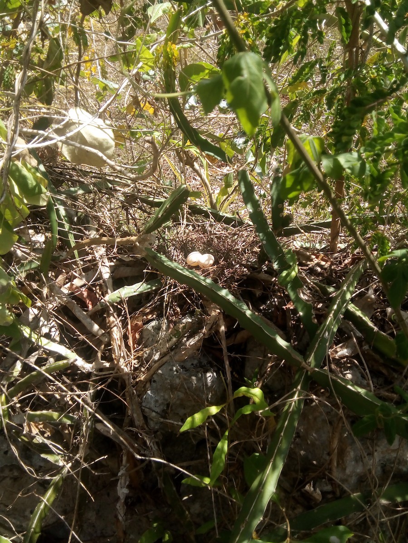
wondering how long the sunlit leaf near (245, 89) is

Around 9.0 cm long.

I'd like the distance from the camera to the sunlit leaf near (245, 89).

Somewhere near 64.8 cm.

